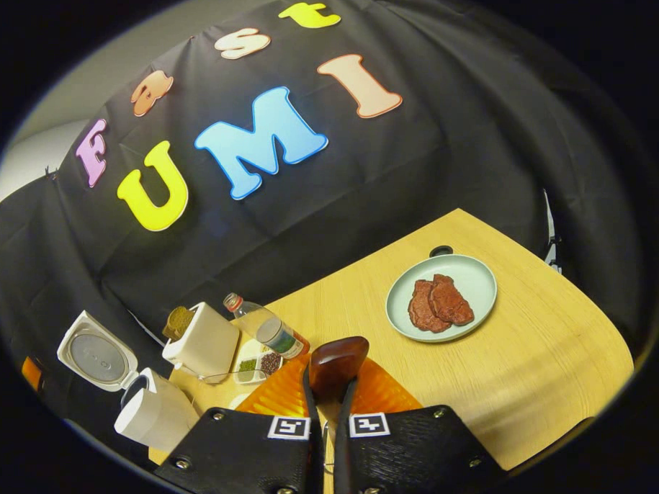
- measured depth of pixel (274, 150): 24.9 inches.
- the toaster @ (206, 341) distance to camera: 20.0 inches.
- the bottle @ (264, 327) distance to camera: 14.3 inches.
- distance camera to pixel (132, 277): 29.0 inches.
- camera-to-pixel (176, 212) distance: 27.2 inches.
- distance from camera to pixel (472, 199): 25.7 inches.
